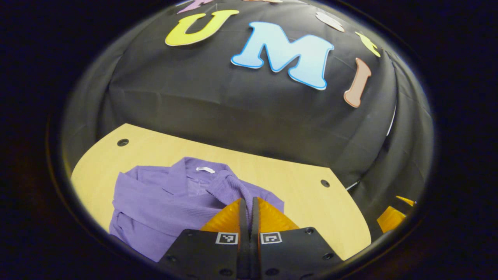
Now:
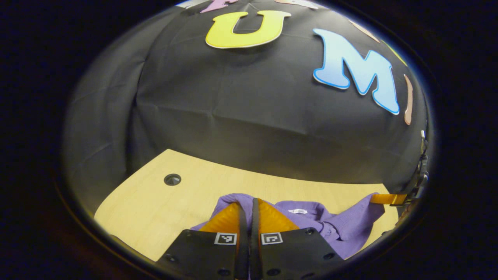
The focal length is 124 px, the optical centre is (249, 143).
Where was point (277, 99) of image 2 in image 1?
[201, 79]
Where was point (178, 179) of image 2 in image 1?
[126, 142]
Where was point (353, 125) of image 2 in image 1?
[268, 98]
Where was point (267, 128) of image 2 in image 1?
[193, 101]
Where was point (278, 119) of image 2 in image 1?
[201, 94]
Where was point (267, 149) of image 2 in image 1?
[193, 119]
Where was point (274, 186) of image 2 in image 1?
[196, 149]
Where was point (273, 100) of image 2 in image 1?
[198, 80]
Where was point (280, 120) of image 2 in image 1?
[202, 95]
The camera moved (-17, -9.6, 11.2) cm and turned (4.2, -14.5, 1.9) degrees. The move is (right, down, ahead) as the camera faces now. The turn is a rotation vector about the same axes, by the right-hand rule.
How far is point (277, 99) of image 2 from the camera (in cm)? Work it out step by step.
In image 1: (201, 79)
Lens distortion: too large to triangulate
Estimated depth ≈ 34.3 cm
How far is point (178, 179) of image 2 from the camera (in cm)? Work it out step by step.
In image 1: (126, 142)
Lens distortion: too large to triangulate
Estimated depth ≈ 33.6 cm
